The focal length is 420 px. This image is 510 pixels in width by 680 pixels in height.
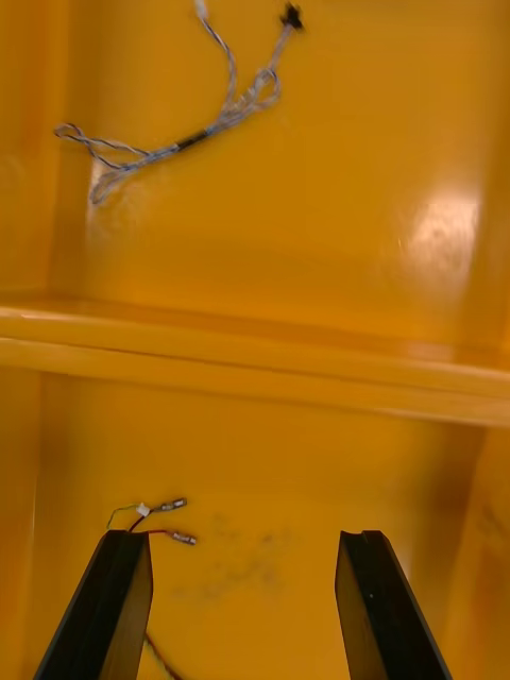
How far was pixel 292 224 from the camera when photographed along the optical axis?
268mm

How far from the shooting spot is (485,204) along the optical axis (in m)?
0.270

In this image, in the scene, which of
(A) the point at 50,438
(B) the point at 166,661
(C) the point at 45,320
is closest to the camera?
(C) the point at 45,320

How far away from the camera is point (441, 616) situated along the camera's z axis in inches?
11.89

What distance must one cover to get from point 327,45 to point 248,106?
6.2 cm

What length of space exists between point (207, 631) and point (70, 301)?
0.251 metres

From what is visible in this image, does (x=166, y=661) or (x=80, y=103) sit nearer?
(x=80, y=103)

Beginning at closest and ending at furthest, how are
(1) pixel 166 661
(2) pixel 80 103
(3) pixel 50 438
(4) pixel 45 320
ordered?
(4) pixel 45 320, (2) pixel 80 103, (3) pixel 50 438, (1) pixel 166 661

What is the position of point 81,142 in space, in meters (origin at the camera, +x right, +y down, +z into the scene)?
(-0.102, -0.123, 0.259)

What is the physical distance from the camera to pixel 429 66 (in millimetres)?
259

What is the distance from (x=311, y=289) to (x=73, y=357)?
15.0 cm

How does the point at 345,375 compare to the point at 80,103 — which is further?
the point at 80,103

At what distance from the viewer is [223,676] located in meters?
0.303

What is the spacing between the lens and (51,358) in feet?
0.688

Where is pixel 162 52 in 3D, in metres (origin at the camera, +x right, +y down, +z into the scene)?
(-0.051, -0.176, 0.254)

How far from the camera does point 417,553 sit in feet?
0.973

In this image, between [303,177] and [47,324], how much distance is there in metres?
0.175

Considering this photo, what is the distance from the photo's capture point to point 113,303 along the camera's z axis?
0.268 meters

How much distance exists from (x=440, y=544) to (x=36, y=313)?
0.304 meters

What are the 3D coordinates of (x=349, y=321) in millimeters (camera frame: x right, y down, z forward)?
(68, -12, 276)

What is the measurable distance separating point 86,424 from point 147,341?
105 millimetres

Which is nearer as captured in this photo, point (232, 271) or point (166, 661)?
point (232, 271)

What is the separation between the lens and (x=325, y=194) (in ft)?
0.873
